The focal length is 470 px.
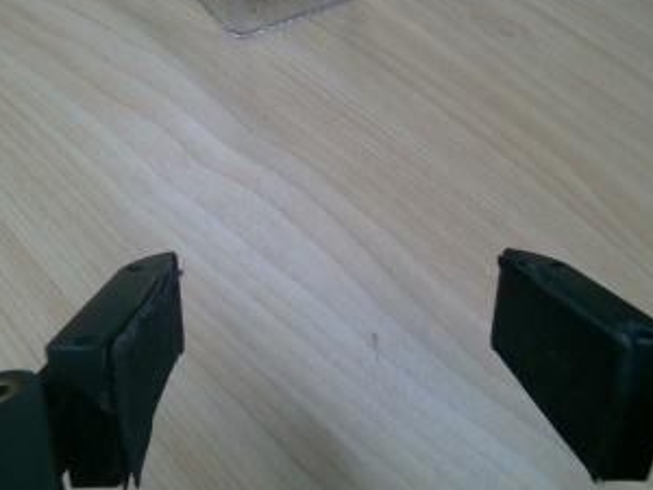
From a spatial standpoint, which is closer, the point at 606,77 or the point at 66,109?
the point at 66,109

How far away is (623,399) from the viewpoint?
0.225 ft

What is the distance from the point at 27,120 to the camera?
0.18m

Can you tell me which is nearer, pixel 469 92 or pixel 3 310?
pixel 3 310

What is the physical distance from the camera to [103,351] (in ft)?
0.20

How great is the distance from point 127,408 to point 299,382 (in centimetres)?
9.2

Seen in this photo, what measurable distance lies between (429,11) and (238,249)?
186mm

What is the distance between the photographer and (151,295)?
79 mm

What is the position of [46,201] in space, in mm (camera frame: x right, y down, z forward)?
(-101, -16, 165)

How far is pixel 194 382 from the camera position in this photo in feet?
0.48

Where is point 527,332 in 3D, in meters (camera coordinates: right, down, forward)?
(0.037, 0.016, 0.088)

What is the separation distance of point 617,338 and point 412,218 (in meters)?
0.13

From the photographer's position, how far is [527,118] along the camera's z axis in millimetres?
239

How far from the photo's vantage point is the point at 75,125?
183 mm

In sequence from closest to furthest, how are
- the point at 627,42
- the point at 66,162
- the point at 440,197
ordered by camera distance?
the point at 66,162, the point at 440,197, the point at 627,42

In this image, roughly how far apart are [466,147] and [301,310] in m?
0.11

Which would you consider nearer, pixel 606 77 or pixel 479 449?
pixel 479 449

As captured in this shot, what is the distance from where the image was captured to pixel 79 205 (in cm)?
16.7

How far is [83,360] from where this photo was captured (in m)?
0.06

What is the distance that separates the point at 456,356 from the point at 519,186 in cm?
8.9

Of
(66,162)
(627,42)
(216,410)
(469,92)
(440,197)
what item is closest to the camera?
(216,410)

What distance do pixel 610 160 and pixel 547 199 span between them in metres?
0.05

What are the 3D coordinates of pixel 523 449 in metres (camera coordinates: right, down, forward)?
(0.064, 0.067, 0.158)
